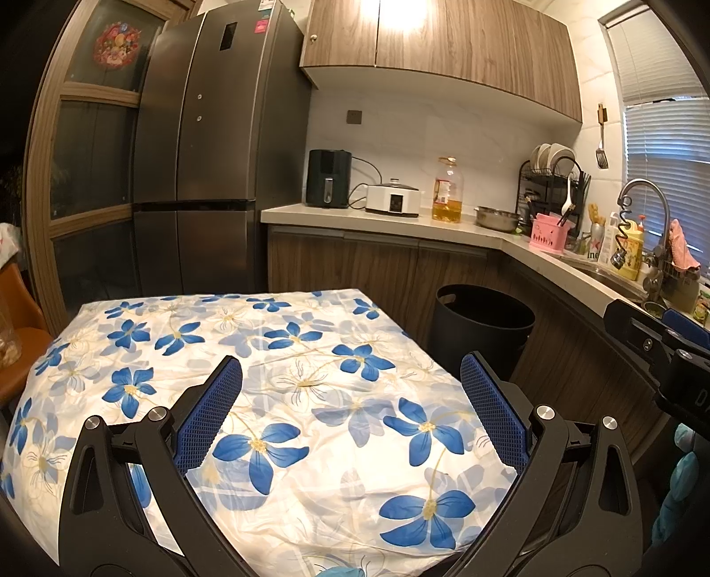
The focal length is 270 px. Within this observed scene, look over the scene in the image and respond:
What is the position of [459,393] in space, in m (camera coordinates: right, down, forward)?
(0.163, 0.167, 0.361)

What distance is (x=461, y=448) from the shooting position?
10.36 inches

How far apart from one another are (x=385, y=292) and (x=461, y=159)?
94.9cm

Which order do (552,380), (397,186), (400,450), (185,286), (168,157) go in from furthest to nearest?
(397,186) → (185,286) → (168,157) → (552,380) → (400,450)

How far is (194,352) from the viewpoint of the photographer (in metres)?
0.372

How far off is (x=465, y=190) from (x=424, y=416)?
1441 mm

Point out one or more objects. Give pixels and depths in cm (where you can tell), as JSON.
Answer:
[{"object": "black trash bin", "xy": [482, 329], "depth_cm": 41.7}, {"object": "orange chair", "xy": [18, 337]}, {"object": "tall fridge", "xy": [209, 147], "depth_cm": 83.8}]

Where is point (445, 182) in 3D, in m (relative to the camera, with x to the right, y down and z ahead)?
(0.464, -0.500, 1.227)

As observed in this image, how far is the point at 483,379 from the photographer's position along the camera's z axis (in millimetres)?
90

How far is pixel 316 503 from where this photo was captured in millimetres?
195

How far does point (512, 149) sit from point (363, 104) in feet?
3.096

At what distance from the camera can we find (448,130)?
4.346 ft

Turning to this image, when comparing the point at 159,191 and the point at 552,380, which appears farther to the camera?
the point at 159,191

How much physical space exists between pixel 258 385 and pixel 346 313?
1.000 feet

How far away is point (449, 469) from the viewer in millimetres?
238

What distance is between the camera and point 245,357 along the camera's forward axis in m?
0.385

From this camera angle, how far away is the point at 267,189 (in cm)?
105.1
